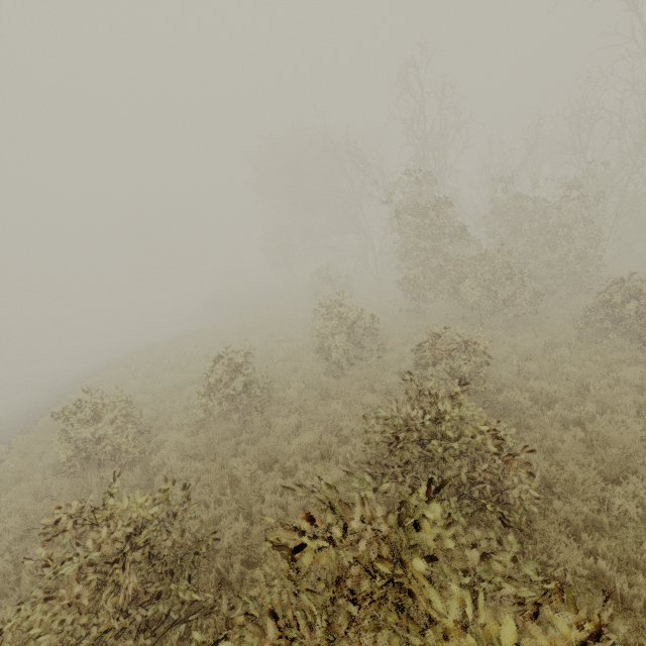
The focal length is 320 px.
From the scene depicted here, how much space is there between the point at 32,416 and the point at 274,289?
21669mm

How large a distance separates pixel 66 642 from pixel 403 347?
400 inches

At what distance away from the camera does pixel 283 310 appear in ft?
69.5

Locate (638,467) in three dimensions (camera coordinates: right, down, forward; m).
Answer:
(5.13, 2.36, 5.26)

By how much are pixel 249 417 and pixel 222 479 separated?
2.37m

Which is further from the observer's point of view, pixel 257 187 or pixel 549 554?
pixel 257 187

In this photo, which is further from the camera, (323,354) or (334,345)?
(323,354)

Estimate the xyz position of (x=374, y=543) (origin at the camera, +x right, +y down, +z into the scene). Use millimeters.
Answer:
(361, 1531, 2242)

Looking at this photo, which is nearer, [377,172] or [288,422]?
[288,422]

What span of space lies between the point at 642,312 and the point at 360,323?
8.23 metres

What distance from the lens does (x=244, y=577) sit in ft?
16.3

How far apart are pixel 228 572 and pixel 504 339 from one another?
1001 centimetres

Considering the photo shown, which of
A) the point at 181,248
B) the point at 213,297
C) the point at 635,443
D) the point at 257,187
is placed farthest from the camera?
the point at 181,248

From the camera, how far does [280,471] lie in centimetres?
660

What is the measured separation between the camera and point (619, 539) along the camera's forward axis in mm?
4590

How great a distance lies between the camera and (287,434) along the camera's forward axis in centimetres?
797

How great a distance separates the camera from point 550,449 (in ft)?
20.7

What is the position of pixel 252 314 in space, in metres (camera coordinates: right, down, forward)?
(-4.87, -0.60, 22.42)

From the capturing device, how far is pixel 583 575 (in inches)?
166

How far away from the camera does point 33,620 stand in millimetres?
3273

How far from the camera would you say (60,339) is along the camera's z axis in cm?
2938

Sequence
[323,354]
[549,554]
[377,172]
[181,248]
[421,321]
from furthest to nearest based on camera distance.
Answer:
[181,248]
[377,172]
[421,321]
[323,354]
[549,554]
